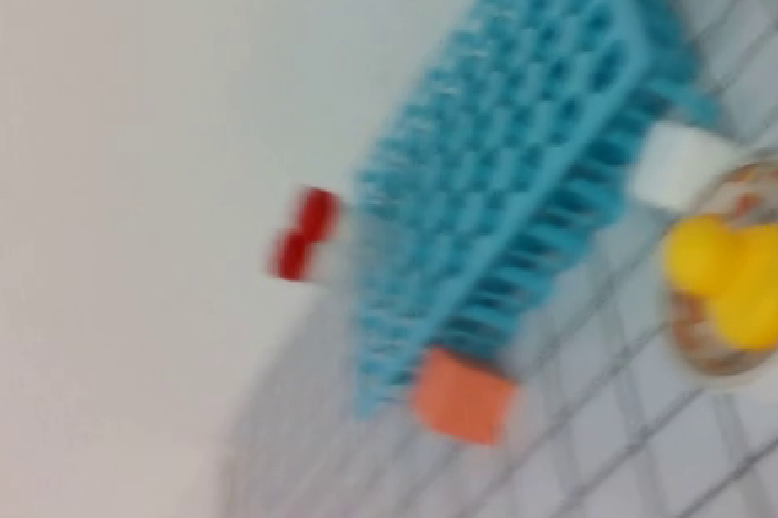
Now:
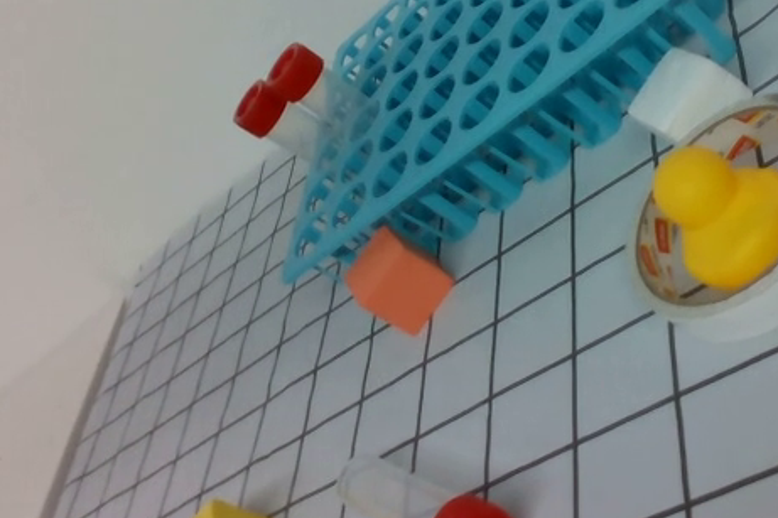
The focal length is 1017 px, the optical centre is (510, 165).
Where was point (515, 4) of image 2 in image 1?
[504, 104]
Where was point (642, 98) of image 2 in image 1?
[638, 176]
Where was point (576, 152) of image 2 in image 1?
[595, 235]
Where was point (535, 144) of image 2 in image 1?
[553, 236]
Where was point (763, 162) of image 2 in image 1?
[773, 212]
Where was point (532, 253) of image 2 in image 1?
[579, 344]
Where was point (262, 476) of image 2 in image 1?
out of view
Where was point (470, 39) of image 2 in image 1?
[470, 147]
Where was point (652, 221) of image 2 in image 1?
[679, 297]
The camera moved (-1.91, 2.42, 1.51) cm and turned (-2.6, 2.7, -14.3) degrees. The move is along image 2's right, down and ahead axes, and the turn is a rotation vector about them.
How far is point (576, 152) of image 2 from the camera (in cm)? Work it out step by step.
Match in image 1: (595, 235)
Lens distortion: small
Corrected for the turn = (595, 235) rotated by (2.6, -2.7, 14.3) degrees = (533, 202)
Parallax in y = 202 - 152 = 50 px
Pixels from centre = 202 - 165 = 37 px
Depth = (focal length * move down - pixels from centre * move ahead) / parallax = (1017 * 2.42 - 37 * 1.51) / 50 = (2461.14 - 55.87) / 50 = 2405.27 / 50 = 48.1 cm
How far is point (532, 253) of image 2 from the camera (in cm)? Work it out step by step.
Match in image 1: (579, 344)
Lens distortion: small
Corrected for the turn = (579, 344) rotated by (2.6, -2.7, 14.3) degrees = (491, 303)
Parallax in y = 303 - 253 = 50 px
Pixels from centre = 303 - 165 = 138 px
Depth = (focal length * move down - pixels from centre * move ahead) / parallax = (1017 * 2.42 - 138 * 1.51) / 50 = (2461.14 - 208.38) / 50 = 2252.76 / 50 = 45.1 cm
